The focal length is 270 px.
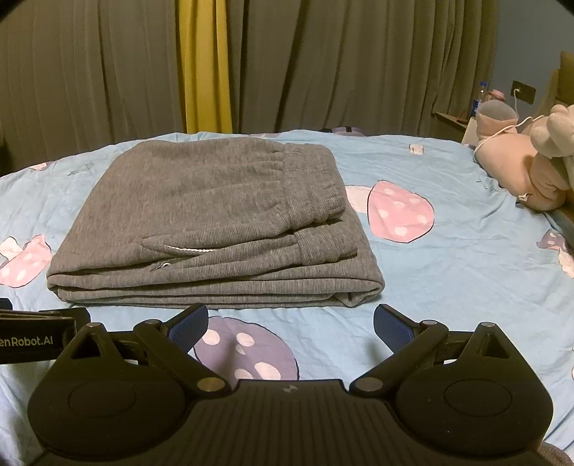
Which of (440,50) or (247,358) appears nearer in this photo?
(247,358)

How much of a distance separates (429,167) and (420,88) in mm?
888

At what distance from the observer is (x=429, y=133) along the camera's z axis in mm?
1122

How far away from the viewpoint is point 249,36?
84.8 centimetres

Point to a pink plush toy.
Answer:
(523, 168)

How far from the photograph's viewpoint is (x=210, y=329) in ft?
0.634

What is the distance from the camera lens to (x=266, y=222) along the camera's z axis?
21.3 centimetres

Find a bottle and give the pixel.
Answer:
(481, 96)

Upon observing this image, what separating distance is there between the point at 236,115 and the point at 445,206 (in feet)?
3.274

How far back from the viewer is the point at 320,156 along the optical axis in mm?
275

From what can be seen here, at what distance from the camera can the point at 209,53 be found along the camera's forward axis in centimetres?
82.5

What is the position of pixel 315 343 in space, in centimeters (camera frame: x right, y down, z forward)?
(1.8, 7.3, 18.9)

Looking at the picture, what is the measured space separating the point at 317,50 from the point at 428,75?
537 millimetres

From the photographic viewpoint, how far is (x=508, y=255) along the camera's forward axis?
265 mm

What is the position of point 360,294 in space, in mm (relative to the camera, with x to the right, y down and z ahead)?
(58, 41, 215)

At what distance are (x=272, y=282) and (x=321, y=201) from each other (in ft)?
0.250

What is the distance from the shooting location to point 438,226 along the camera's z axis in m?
0.299

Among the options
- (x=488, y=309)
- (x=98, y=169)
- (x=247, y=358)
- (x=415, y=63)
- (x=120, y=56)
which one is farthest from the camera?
(x=415, y=63)

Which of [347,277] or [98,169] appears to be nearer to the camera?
[347,277]
